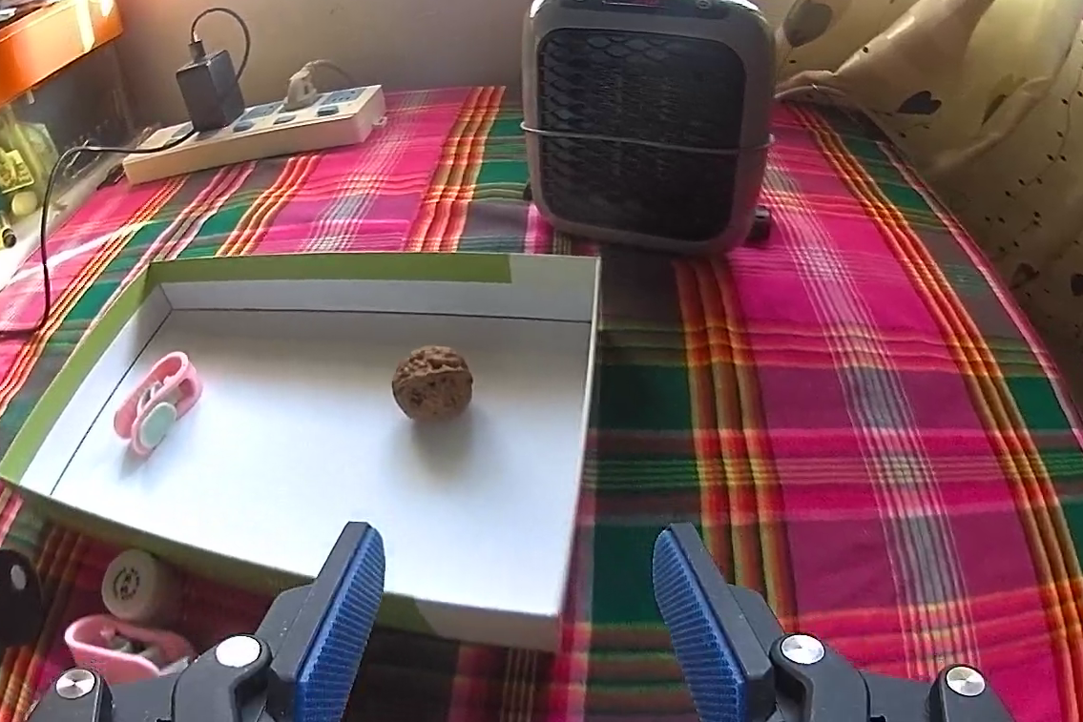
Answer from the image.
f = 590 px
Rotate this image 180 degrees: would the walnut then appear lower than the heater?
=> No.
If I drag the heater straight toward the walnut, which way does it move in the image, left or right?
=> Left.
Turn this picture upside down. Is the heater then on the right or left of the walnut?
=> Left.
